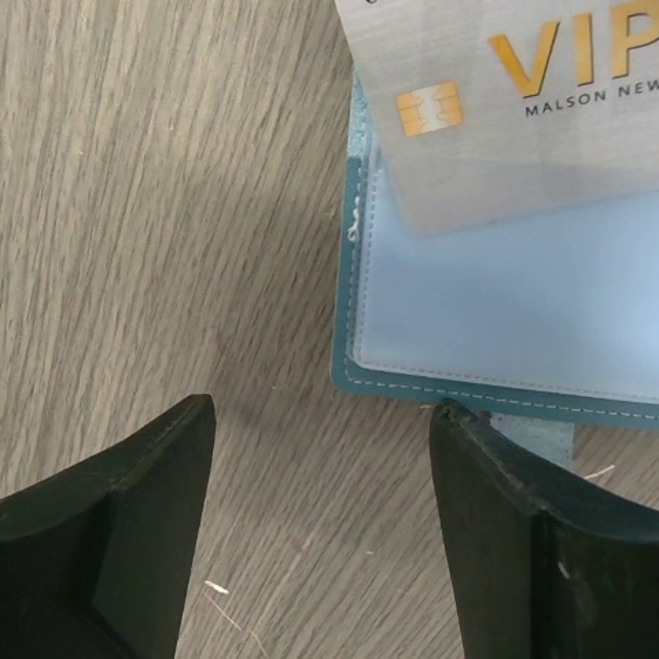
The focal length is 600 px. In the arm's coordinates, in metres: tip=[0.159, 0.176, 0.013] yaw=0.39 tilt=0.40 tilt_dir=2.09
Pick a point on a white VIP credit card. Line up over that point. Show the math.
White VIP credit card: at (552, 103)
Spot straight below the gripper: (318, 395)
Gap right in the picture: about 0.044 m
Gap up in the picture: about 0.073 m
Picture right, in the arm's axes = (cos(yaw), sin(yaw)) = (cos(0.39), sin(0.39)) = (0.925, 0.380)
Picture up, in the arm's axes = (-sin(yaw), cos(yaw)) = (-0.380, 0.925)
Move = gap right * picture right + gap up * picture up = 0.044 * (0.925, 0.380) + 0.073 * (-0.380, 0.925) = (0.013, 0.084) m
Goal = tip + move = (0.159, 0.176) + (0.013, 0.084) = (0.172, 0.260) m
Distance to move = sqrt(0.013^2 + 0.084^2) = 0.085 m
Already lined up (within 0.02 m)? 0.085 >= 0.02, so no
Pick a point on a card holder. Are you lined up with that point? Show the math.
Card holder: at (621, 309)
Spot straight below the gripper: (318, 395)
Gap right in the picture: about 0.065 m
Gap up in the picture: about 0.033 m
Picture right, in the arm's axes = (cos(yaw), sin(yaw)) = (cos(0.39), sin(0.39)) = (0.925, 0.380)
Picture up, in the arm's axes = (-sin(yaw), cos(yaw)) = (-0.380, 0.925)
Move = gap right * picture right + gap up * picture up = 0.065 * (0.925, 0.380) + 0.033 * (-0.380, 0.925) = (0.048, 0.055) m
Goal = tip + move = (0.159, 0.176) + (0.048, 0.055) = (0.207, 0.231) m
Distance to move = sqrt(0.048^2 + 0.055^2) = 0.073 m
Lined up (within 0.02 m)? 0.073 >= 0.02, so no
